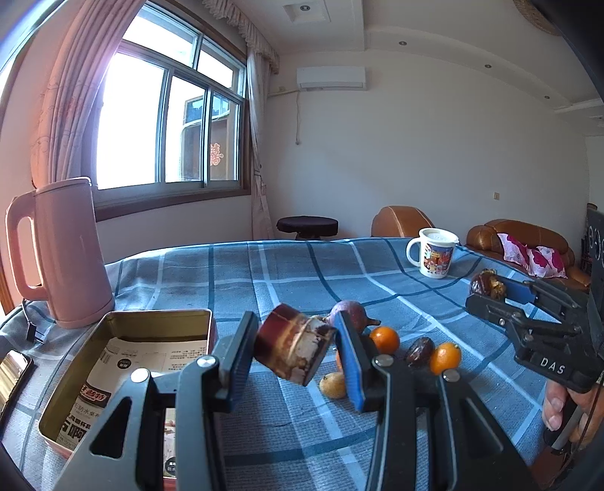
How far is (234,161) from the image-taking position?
216.7 centimetres

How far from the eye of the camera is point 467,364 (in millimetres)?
199

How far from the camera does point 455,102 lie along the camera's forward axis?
1745 millimetres

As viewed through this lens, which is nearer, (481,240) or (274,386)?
(274,386)

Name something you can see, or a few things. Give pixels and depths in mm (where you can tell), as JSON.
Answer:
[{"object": "white printed mug", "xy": [434, 257], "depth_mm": 444}, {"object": "open metal tin", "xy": [125, 363], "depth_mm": 193}, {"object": "purple passion fruit", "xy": [349, 312]}, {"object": "small yellow fruit", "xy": [333, 384], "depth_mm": 181}, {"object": "phone", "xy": [13, 382]}, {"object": "pink kettle", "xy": [60, 253]}]

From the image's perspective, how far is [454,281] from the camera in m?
0.428

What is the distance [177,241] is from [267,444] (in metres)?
1.514

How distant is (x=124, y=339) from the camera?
22.8 cm

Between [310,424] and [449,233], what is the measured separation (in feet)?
1.683

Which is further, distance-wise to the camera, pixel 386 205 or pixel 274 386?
pixel 386 205

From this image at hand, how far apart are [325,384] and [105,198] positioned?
126.7 centimetres

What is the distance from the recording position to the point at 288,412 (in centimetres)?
16.9

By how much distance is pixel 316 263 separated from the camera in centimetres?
47.1

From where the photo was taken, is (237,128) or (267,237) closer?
(237,128)

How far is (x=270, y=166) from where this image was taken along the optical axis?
99.94 inches

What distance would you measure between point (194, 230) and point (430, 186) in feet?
7.839

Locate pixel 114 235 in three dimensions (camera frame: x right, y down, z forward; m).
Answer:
(-0.917, -0.118, 0.908)

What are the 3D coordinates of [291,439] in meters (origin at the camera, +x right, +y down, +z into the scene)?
(-0.003, 0.143, 0.142)
